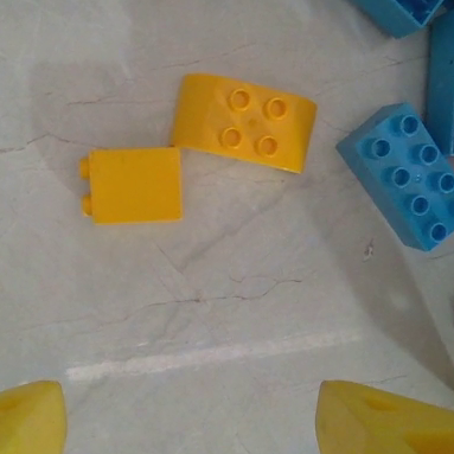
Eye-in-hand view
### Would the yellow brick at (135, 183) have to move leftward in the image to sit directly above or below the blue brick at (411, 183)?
no

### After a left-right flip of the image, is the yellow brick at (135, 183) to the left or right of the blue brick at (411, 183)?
right

